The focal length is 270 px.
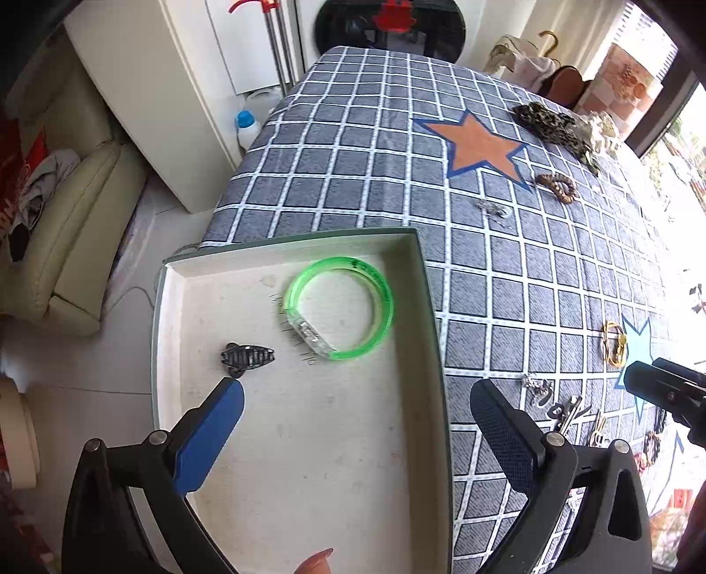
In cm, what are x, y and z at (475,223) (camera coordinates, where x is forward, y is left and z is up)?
(23.8, -11.5, 7.5)

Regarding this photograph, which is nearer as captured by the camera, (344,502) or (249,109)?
(344,502)

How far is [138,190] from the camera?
0.796 metres

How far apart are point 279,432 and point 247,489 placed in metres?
0.062

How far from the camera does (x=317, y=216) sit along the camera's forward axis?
0.798 feet

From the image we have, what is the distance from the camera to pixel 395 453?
0.179 meters

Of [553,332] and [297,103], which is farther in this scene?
[297,103]

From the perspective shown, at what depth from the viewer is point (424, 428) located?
18.3cm

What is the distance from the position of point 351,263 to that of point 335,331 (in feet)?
0.178

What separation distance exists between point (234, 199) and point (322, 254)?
0.124m

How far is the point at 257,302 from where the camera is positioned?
21.3 cm

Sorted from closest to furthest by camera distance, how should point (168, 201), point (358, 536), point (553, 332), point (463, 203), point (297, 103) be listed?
1. point (358, 536)
2. point (553, 332)
3. point (463, 203)
4. point (297, 103)
5. point (168, 201)

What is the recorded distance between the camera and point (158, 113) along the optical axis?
455 mm

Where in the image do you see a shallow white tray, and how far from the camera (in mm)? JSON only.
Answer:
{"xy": [291, 463], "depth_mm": 175}

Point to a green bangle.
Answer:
[342,306]

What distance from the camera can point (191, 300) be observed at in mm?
216

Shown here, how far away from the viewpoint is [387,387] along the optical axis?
19.3 centimetres

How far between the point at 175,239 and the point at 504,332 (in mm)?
1112

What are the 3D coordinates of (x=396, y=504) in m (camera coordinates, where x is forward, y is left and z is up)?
(0.166, -0.031, -0.155)
